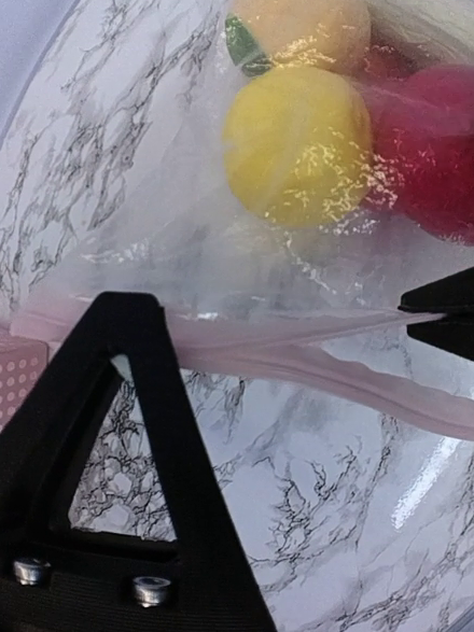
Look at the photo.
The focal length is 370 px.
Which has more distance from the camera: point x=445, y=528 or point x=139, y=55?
point x=139, y=55
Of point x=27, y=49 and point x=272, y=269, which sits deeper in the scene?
point x=27, y=49
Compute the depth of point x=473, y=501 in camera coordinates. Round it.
about 23 cm
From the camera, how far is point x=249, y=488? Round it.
about 29 cm
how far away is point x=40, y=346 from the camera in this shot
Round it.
about 33 cm
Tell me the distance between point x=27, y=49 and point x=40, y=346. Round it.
about 40 cm
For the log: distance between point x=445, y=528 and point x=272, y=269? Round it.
about 26 cm
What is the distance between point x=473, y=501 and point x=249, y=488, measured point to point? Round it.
about 19 cm
